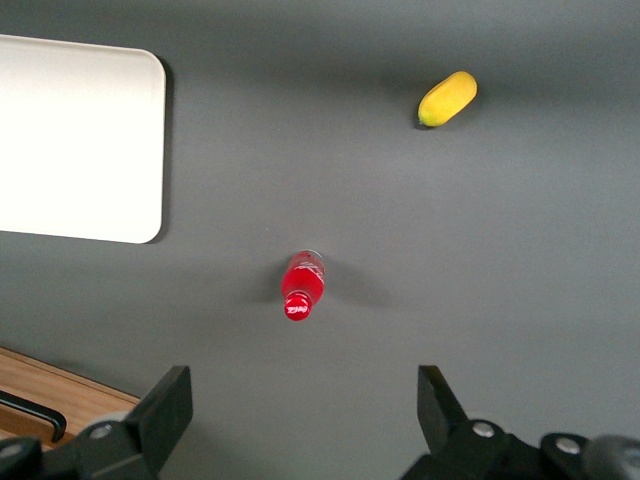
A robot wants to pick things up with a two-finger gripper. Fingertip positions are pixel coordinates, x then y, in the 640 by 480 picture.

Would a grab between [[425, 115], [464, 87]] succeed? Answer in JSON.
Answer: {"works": false, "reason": "too_narrow"}

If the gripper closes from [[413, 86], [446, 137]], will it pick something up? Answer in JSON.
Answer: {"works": true}

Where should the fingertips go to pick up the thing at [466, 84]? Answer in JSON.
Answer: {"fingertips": [[430, 82], [458, 119]]}

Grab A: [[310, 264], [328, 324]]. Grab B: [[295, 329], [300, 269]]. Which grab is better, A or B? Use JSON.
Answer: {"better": "B", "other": "slips"}

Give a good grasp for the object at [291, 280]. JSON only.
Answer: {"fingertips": [[271, 297], [325, 296]]}

